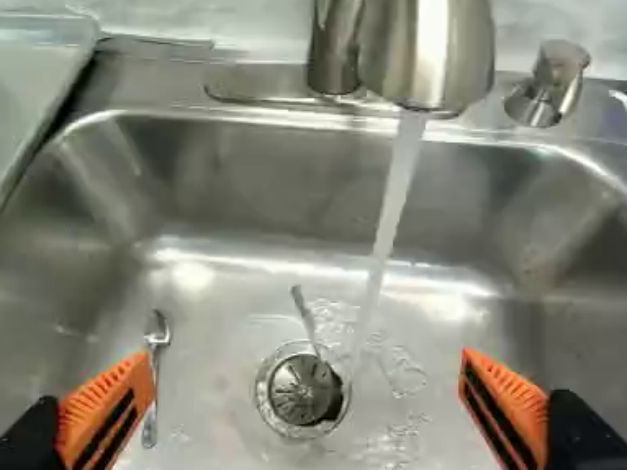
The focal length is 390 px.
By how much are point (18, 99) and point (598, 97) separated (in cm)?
58.7

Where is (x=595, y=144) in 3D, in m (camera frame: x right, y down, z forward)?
(0.262, -0.082, 0.377)

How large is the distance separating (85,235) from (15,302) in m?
0.101

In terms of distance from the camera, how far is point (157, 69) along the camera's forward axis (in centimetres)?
42.7

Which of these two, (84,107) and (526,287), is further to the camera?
(526,287)

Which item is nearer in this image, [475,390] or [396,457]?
[475,390]

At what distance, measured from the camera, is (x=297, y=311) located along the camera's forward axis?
1.655 ft

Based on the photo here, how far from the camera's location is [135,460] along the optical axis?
411 millimetres

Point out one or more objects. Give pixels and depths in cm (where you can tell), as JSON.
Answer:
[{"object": "small spoon", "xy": [156, 369]}, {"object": "drain", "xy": [303, 390], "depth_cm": 46.0}]

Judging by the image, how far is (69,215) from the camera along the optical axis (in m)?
0.390

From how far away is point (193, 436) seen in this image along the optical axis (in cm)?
42.9

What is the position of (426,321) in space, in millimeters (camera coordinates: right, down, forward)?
(144, 112, 495)

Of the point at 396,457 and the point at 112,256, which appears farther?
the point at 112,256

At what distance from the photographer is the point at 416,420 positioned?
0.441 meters

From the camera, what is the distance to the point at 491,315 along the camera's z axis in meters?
0.486

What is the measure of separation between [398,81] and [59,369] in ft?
1.411

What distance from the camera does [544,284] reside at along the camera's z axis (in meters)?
0.449

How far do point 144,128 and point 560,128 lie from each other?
40.8 centimetres
